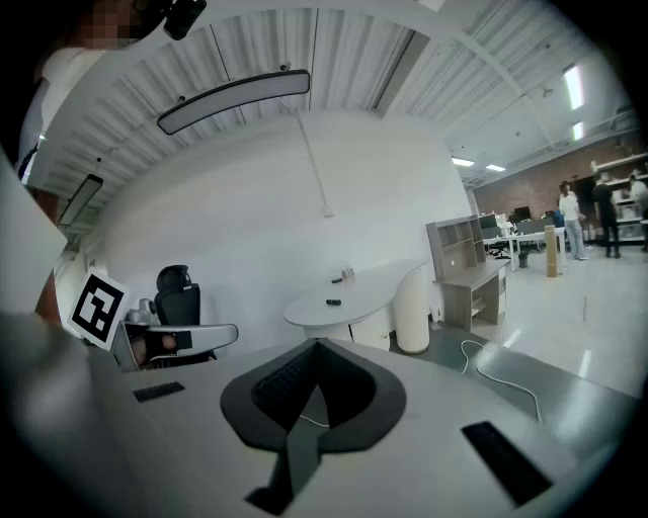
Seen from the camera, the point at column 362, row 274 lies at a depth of 1.109 meters.
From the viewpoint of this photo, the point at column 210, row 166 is 1.111 meters away.
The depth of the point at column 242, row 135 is 1.141 meters.
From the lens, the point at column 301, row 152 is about 1.214 meters away.
